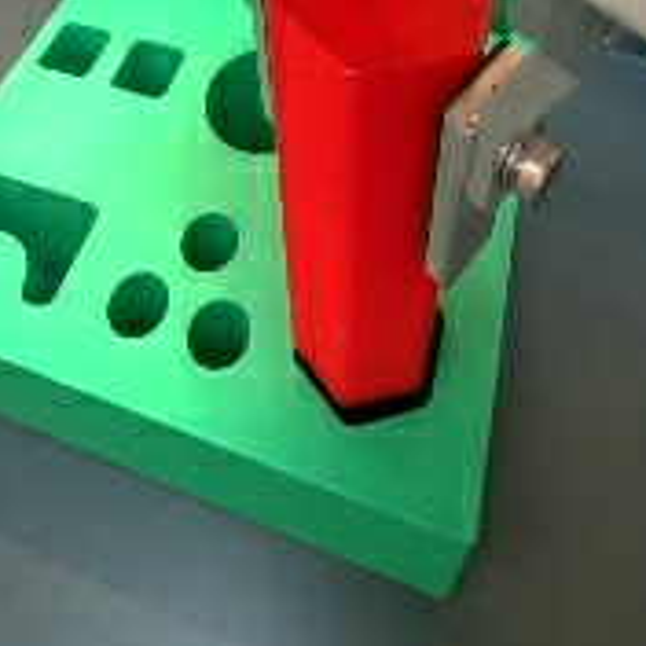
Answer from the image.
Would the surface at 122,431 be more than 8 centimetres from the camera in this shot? yes
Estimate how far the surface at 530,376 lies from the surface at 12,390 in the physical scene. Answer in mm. Around 207 millimetres, point to point.
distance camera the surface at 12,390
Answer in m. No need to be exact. 0.22 metres or so.
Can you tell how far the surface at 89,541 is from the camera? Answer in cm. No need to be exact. Maybe 22 centimetres.
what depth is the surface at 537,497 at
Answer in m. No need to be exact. Depth: 0.22 metres.
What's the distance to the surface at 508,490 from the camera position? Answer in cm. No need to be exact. About 22 centimetres from the camera.
